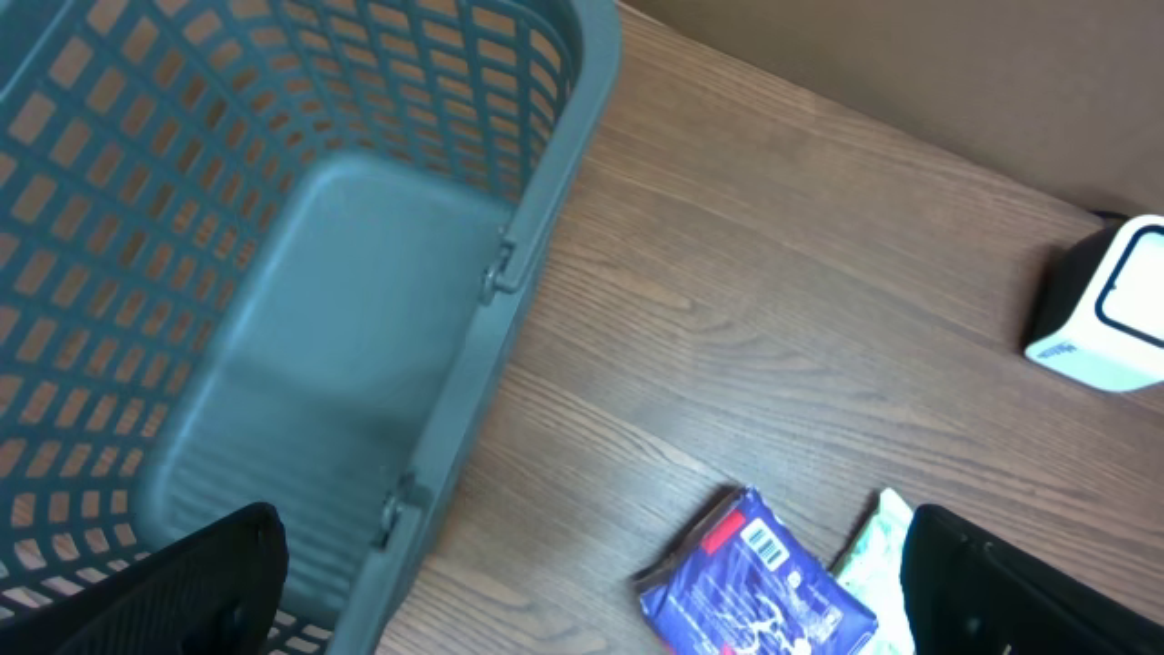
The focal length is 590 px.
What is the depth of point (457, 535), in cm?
48.3
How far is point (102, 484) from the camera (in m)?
0.425
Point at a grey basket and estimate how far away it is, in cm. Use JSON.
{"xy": [288, 164], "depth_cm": 50.1}
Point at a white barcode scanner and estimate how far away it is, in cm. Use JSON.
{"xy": [1097, 335], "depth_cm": 46.6}
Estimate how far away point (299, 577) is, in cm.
45.5
